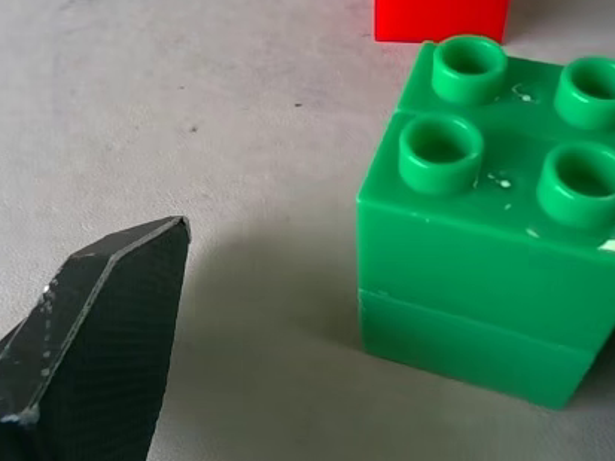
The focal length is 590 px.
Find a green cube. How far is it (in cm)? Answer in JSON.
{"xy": [504, 228], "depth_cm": 6.8}
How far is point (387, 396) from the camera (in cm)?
9.1
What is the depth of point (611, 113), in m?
0.074
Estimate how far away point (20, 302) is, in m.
0.104
